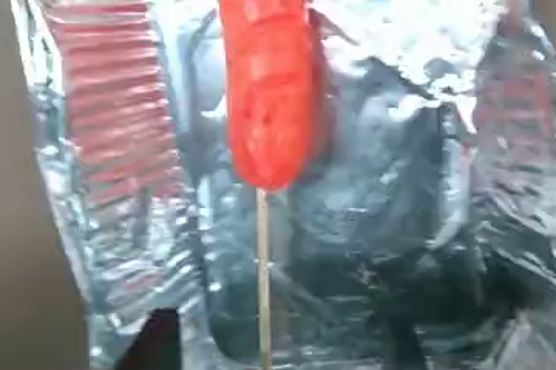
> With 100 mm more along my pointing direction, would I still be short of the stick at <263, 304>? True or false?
False.
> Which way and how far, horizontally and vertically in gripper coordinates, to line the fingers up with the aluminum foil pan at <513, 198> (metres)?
Right 0.065 m, then up 0.032 m.
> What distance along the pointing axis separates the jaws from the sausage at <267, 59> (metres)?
~0.046 m.
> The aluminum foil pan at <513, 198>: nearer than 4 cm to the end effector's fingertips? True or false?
False.
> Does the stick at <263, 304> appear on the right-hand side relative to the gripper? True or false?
False.
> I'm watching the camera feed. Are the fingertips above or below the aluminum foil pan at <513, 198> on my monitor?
Below.
